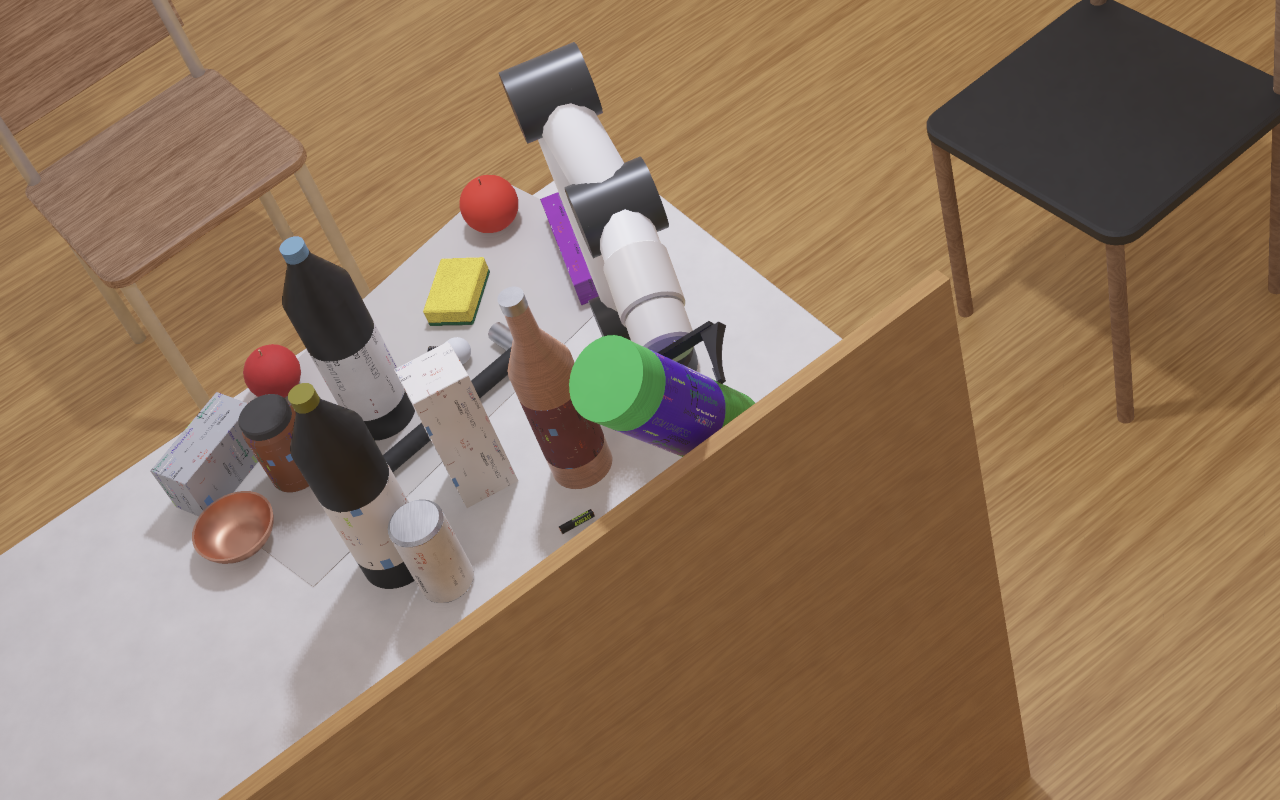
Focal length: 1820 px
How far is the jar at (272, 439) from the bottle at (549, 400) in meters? About 0.38 m
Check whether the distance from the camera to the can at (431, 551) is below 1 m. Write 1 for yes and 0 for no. 0
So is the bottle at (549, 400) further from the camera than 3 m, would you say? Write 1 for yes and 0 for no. 0
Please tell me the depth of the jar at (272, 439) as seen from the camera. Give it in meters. About 2.21 m
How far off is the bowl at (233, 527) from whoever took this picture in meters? About 2.27 m
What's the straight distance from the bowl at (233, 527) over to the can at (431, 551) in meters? About 0.35 m
